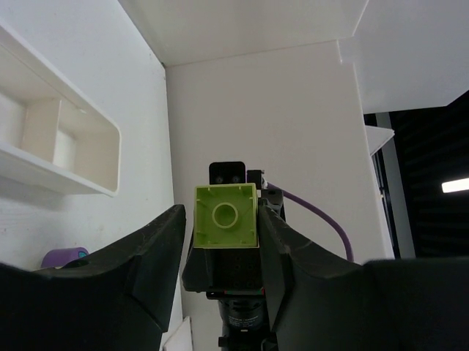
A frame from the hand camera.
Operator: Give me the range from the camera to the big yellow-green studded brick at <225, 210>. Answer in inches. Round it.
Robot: Approximately 6 inches.
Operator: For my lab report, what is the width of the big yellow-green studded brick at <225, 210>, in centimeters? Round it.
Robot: 3 centimeters wide.
